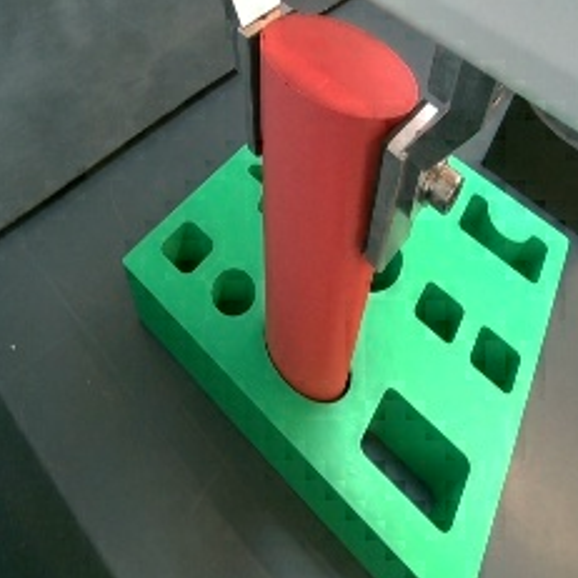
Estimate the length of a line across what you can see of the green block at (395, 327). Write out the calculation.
Actual span ≈ 24.2 cm
Edges: (260, 452), (524, 210)
Span in pixels = √((524 − 260)² + (452 − 210)²) = 358 px
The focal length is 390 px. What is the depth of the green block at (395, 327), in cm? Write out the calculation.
Distance from the camera = focal length × actual span / span in pixels = 390 × 24.2 / 358 = 26.4 cm
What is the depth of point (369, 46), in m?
0.129
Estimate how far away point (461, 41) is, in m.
0.070
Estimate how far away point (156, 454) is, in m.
0.238
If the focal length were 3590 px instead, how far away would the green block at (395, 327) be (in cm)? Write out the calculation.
Distance from the camera = focal length × actual span / span in pixels = 3590 × 24.2 / 358 = 242.7 cm
